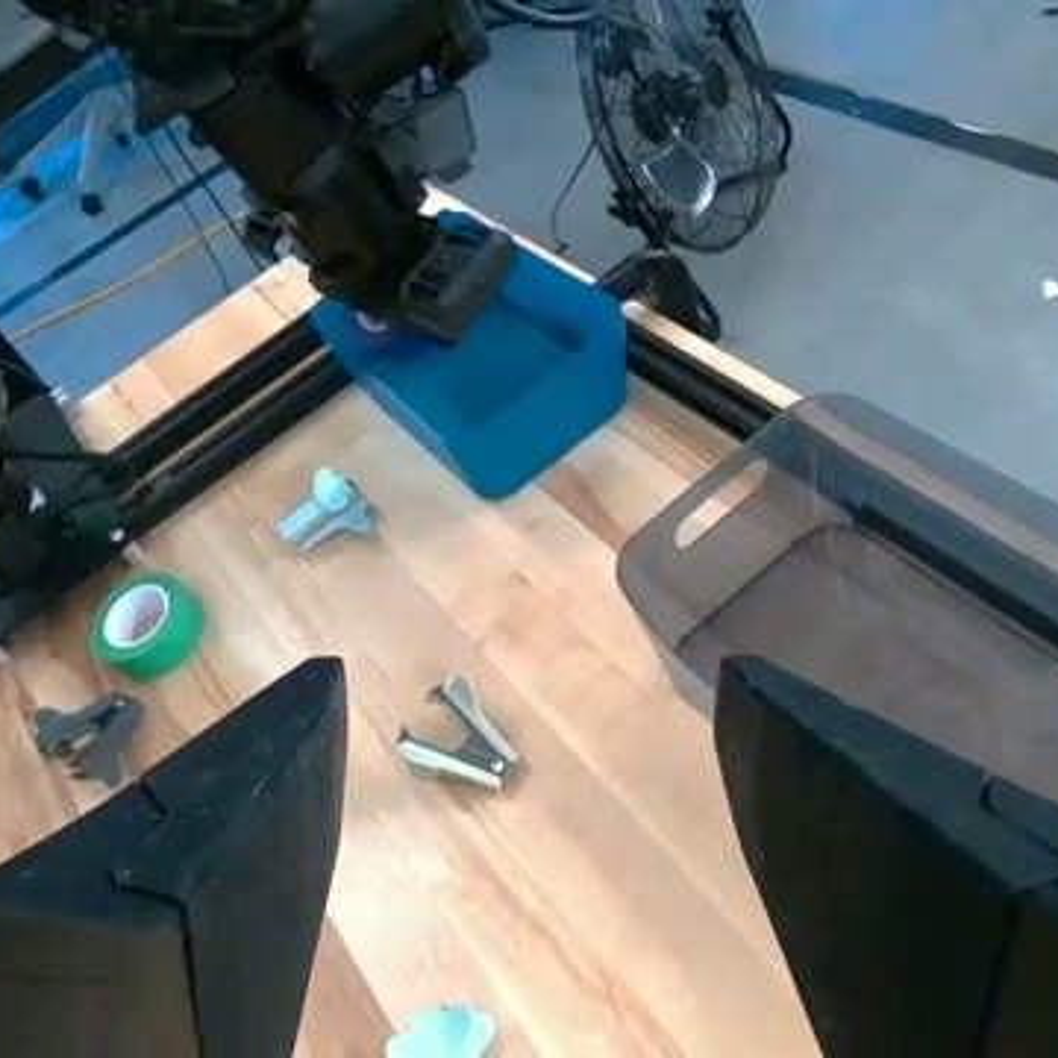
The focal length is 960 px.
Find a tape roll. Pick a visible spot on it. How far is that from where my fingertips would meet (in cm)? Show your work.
Where the fingertips would meet: at (549, 697), depth ≈ 10.9 cm
Tape roll: at (148, 630), depth ≈ 56.3 cm
Forward = object depth - fingertip depth = 56.3 - 10.9 = 45.4 cm
Right of the fingertips ≈ -19.2 cm
Down from the fingertips ≈ 3.8 cm
Total distance = √(forward² + right² + down²) = √(45.4² + (-19.2)² + 3.8²) = 49.4 cm
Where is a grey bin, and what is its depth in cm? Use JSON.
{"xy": [853, 559], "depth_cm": 46.2}
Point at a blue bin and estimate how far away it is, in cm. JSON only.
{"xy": [545, 392], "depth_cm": 52.1}
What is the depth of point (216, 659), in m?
0.55
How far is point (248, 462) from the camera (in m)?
0.65
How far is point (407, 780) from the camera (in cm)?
46.7
